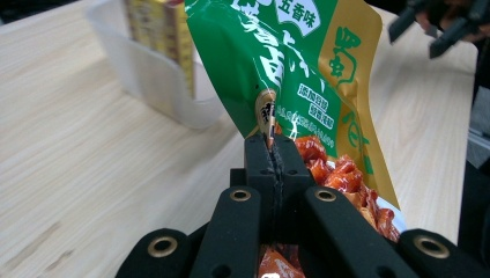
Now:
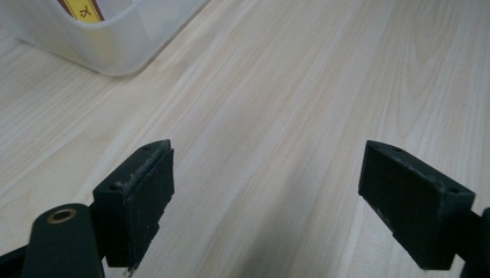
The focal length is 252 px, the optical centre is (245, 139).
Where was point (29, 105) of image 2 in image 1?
[134, 141]
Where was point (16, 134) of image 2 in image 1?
[127, 160]
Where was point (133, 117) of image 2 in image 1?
[205, 159]
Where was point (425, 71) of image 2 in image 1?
[404, 152]
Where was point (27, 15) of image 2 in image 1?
[151, 85]
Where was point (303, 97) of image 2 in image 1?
hidden
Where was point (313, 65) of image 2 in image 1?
hidden
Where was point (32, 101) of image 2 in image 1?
[136, 138]
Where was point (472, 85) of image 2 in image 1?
[434, 167]
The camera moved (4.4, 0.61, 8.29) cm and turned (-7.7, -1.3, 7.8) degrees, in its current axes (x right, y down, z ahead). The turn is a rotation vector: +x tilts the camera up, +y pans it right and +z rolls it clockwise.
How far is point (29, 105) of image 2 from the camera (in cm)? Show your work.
Same point in image 1: (134, 141)
Lens distortion: small
With the camera's turn undone = (134, 141) rotated by (7.7, 1.3, -7.8) degrees = (139, 122)
Disparity in x = 139 - 29 = 110 px
Pixels from centre = 139 - 245 = -106 px
Depth = (focal length × move right - pixels from centre × move ahead) / disparity = (252 × 4.4 - (-106) × 8.29) / 110 = (1108.8 - (-878.74)) / 110 = 1987.54 / 110 = 18.1 cm
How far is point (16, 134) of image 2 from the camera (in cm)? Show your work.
Same point in image 1: (127, 160)
Lens distortion: small
With the camera's turn undone = (127, 160) rotated by (7.7, 1.3, -7.8) degrees = (136, 141)
Disparity in x = 136 - 16 = 120 px
Pixels from centre = 136 - 245 = -109 px
Depth = (focal length × move right - pixels from centre × move ahead) / disparity = (252 × 4.4 - (-109) × 8.29) / 120 = (1108.8 - (-903.61)) / 120 = 2012.41 / 120 = 16.8 cm
